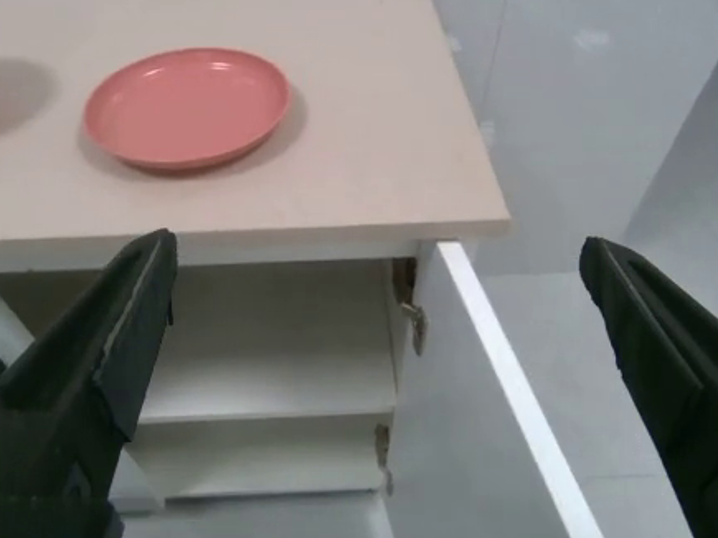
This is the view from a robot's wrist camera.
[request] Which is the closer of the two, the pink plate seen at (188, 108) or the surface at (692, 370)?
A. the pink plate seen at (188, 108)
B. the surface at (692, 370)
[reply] B
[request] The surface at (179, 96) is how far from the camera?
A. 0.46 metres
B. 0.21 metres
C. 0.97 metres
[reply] A
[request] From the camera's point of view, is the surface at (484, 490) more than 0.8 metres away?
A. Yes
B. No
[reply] B
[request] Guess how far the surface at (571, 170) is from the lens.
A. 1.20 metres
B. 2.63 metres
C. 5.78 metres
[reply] A
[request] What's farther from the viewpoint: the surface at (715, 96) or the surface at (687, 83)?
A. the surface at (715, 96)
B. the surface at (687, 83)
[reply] A
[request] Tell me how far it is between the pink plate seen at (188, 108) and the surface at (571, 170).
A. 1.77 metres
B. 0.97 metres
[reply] B
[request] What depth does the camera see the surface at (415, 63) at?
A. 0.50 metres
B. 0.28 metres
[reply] A
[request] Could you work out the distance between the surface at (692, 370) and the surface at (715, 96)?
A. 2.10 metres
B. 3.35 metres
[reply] A
